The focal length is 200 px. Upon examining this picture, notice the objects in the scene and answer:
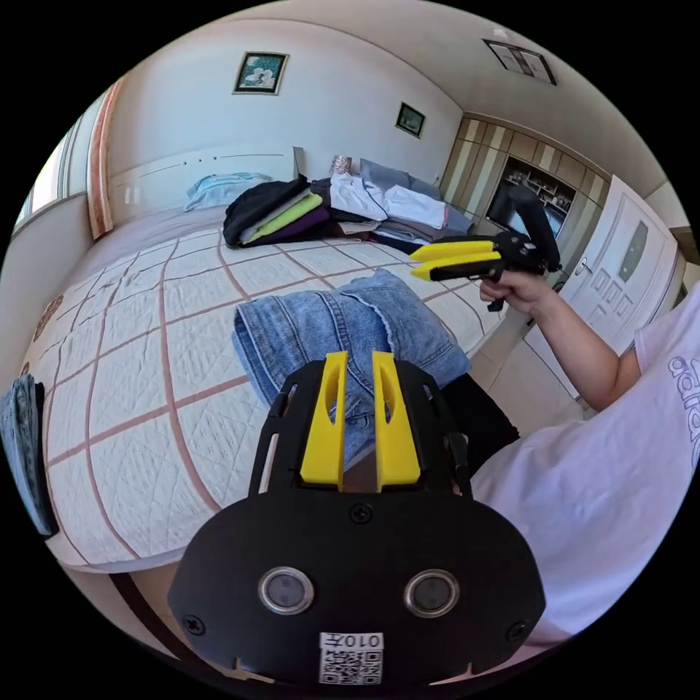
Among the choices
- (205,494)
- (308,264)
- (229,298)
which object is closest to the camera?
(205,494)

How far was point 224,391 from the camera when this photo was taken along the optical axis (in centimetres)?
32.7

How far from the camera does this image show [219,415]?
0.30 m

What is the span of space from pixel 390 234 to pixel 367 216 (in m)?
0.18

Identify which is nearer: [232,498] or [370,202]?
[232,498]

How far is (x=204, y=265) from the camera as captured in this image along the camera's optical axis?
2.020 ft

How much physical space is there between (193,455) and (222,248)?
2.829 feet

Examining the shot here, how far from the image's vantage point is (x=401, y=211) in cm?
92.4

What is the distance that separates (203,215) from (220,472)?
187.6cm

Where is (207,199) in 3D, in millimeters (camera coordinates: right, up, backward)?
(-1458, 1602, -1378)

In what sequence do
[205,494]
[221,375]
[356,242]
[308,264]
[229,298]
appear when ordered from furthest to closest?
1. [356,242]
2. [308,264]
3. [229,298]
4. [221,375]
5. [205,494]

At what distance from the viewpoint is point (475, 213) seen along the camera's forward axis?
144.43 inches

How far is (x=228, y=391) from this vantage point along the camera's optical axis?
0.33 metres

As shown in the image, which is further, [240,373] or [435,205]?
[435,205]

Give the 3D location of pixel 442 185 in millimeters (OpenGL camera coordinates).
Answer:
(2250, 4231, -3671)

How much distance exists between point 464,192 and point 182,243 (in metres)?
5.62

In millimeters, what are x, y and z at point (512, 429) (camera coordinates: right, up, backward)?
(531, -237, -529)

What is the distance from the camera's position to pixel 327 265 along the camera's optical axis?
0.74 m

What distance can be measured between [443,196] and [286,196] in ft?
17.36

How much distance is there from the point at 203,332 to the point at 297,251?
1.846 feet

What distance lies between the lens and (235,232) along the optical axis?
0.69 metres

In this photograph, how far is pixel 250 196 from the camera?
817mm

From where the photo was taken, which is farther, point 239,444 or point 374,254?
point 374,254
